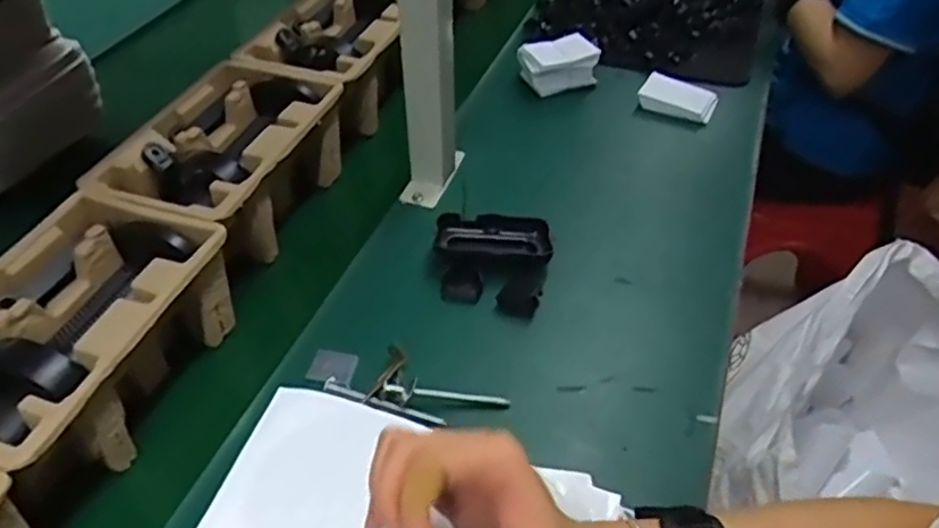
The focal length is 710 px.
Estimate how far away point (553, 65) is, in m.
0.843
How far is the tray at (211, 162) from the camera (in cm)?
68.0
